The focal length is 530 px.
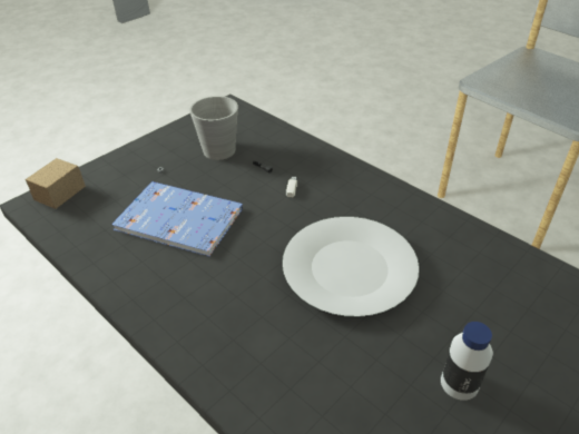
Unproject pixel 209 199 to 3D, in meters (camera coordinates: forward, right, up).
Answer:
(0.911, -0.135, 0.029)

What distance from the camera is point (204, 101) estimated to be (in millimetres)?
1007

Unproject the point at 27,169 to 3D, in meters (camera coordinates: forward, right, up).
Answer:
(2.142, -1.043, 0.188)

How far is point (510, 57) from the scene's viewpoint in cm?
179.4

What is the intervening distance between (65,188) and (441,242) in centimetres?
63.8

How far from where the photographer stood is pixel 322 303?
73.5cm

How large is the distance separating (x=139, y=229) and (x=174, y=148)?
0.247 metres

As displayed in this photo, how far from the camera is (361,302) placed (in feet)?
2.429

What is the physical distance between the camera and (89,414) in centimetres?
135.3

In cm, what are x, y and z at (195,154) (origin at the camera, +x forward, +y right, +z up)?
(103.4, -18.2, 12.2)

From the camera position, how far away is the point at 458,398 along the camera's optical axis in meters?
0.638

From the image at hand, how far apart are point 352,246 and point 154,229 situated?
0.317m

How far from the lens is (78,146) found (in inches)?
88.98

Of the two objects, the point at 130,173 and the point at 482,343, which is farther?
the point at 130,173

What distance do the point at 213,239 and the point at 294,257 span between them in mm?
134

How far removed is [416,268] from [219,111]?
19.32 inches

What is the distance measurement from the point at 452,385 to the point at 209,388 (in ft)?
0.962

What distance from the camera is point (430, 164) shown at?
2121mm

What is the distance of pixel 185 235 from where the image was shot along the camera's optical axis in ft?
2.775
